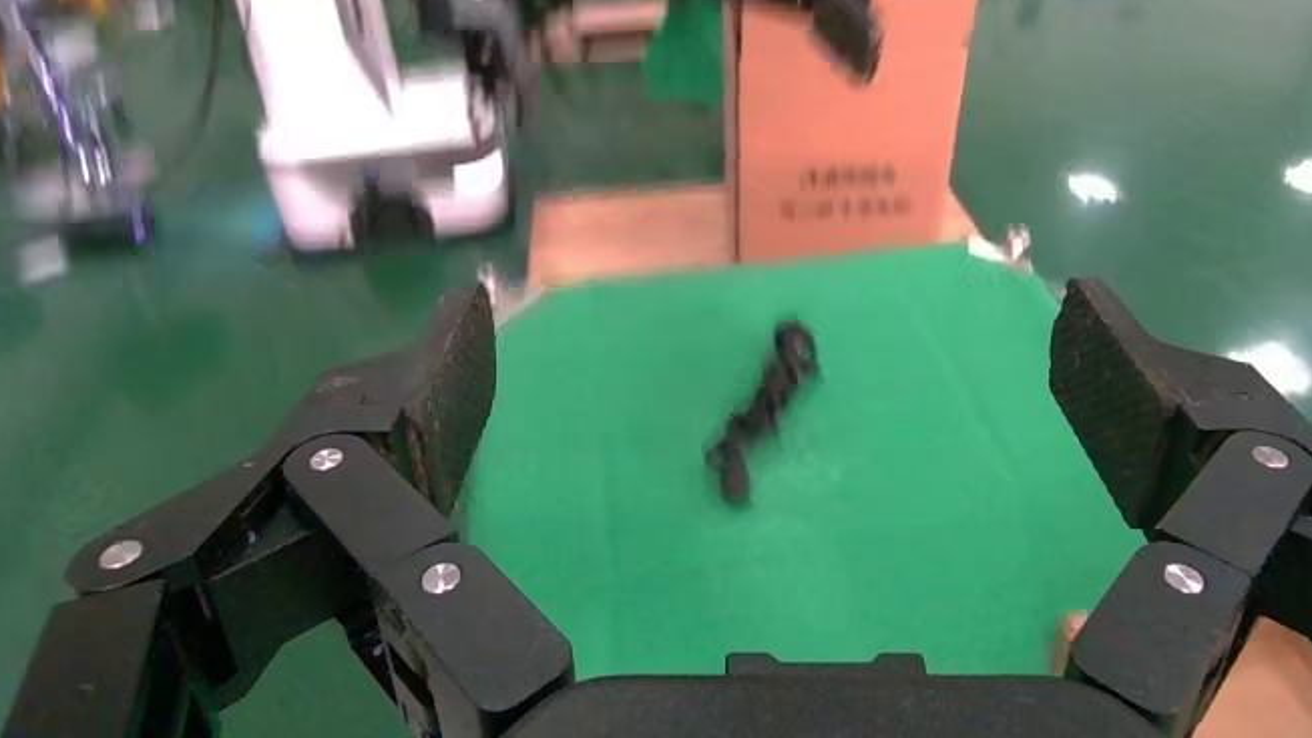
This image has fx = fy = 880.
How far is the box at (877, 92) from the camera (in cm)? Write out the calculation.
Actual span ≈ 40.5 cm
Opposite edges: (734, 87), (960, 96)
Span in pixels = √((960 − 734)² + (96 − 87)²) = 226 px
Depth = focal length × actual span / span in pixels = 880 × 40.5 / 226 = 157.7 cm
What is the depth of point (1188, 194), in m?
2.12
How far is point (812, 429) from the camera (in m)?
0.76
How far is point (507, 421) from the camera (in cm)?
78.4
